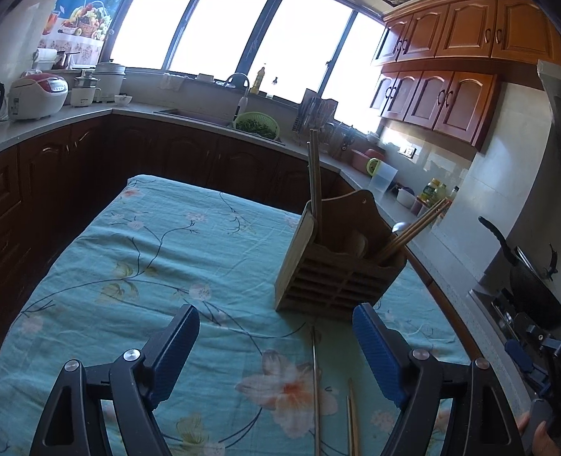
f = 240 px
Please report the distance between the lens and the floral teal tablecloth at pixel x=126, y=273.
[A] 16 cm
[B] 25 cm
[B] 25 cm
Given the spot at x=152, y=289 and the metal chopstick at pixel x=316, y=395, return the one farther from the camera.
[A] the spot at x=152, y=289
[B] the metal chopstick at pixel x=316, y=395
[A] the spot at x=152, y=289
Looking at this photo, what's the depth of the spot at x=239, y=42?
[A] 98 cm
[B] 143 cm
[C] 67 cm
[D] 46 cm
[B] 143 cm
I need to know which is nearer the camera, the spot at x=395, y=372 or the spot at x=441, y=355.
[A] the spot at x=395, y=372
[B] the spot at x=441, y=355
[A] the spot at x=395, y=372
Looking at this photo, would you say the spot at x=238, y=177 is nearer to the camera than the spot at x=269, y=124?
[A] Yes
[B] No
[A] Yes
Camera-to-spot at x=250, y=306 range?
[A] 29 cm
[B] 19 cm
[A] 29 cm
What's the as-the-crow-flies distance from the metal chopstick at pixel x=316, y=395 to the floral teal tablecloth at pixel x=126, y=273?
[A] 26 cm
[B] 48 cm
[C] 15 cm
[A] 26 cm
